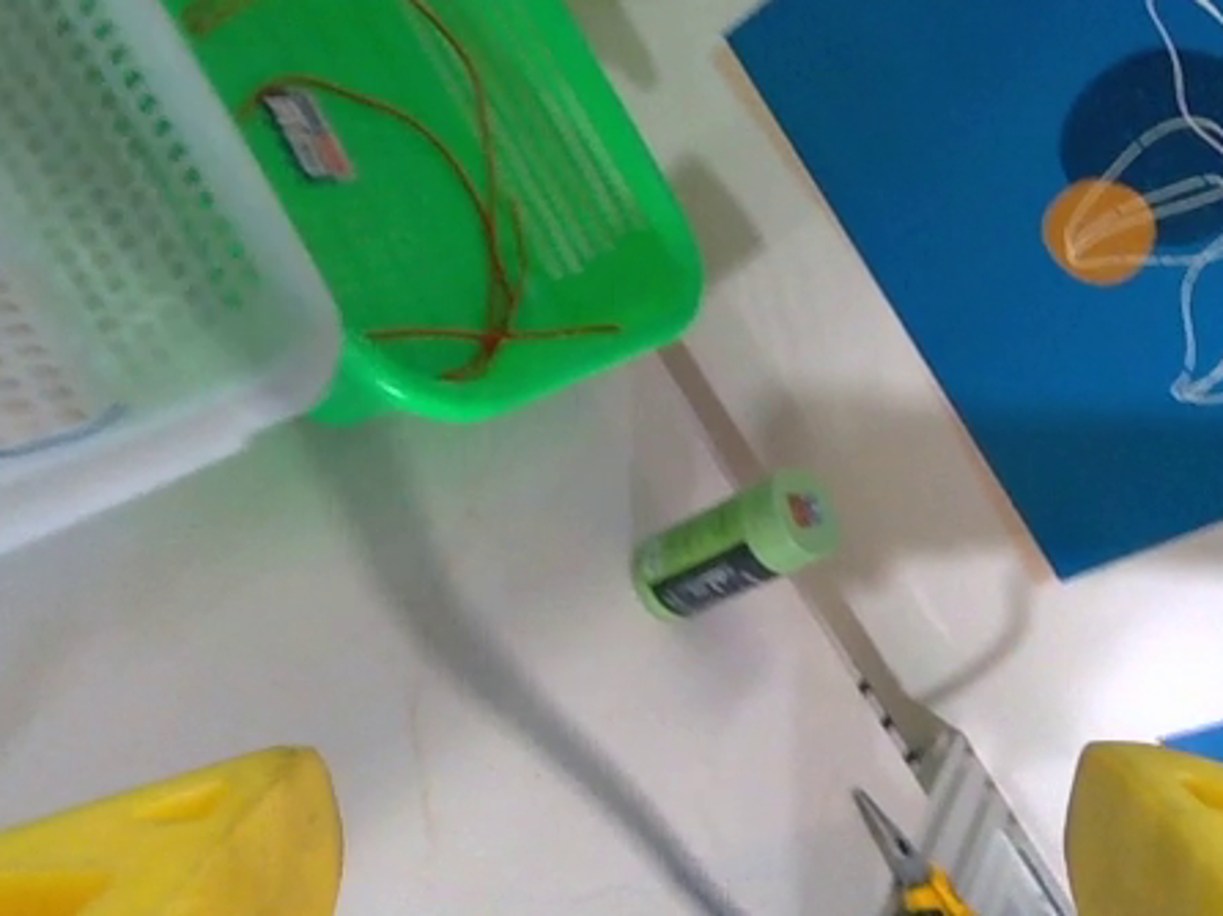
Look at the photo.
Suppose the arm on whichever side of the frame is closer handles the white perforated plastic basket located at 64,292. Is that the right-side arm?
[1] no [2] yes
[1] no
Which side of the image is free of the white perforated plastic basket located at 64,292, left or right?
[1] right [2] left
[1] right
